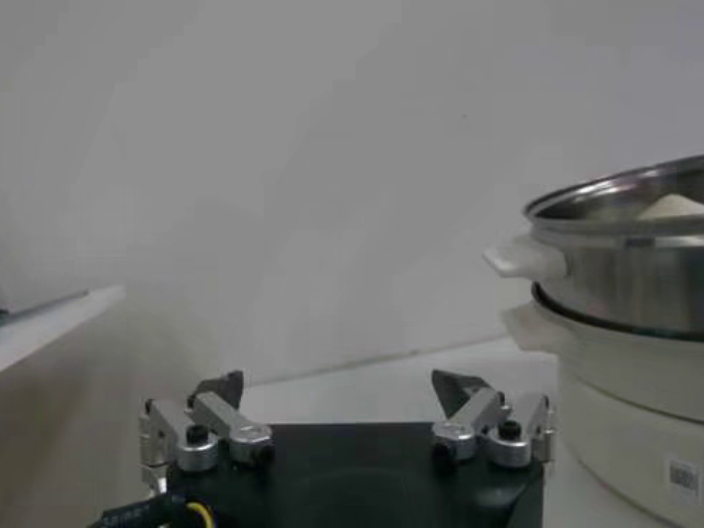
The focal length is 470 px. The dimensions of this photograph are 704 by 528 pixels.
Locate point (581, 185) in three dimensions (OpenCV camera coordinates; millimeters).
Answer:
(225, -77, 483)

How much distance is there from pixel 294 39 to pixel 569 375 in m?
0.521

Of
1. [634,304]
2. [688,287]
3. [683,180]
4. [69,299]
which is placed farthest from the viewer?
[69,299]

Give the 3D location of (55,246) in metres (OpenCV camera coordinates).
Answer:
(-0.458, -0.028, 0.688)

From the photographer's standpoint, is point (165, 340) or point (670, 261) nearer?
point (670, 261)

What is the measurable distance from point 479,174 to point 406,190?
101 millimetres

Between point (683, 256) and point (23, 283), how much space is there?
822 millimetres

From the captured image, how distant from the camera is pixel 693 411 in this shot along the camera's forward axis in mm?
301

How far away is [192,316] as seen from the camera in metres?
0.711

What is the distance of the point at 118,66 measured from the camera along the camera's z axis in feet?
2.087

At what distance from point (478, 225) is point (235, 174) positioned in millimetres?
351

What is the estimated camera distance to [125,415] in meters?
0.744

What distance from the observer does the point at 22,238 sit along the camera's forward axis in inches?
27.03

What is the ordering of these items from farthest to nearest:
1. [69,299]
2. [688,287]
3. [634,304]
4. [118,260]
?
1. [118,260]
2. [69,299]
3. [634,304]
4. [688,287]

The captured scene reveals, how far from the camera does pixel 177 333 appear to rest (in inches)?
28.22

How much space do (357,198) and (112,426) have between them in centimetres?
54.9

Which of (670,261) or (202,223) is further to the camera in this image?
(202,223)

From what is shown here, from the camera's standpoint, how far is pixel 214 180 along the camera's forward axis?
66.8 cm

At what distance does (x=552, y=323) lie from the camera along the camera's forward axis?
376 mm

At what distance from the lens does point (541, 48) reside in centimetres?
62.7

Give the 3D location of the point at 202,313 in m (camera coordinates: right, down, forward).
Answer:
(-0.231, 0.076, 0.709)

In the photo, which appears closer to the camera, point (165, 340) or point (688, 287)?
point (688, 287)

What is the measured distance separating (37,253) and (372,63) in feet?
1.883
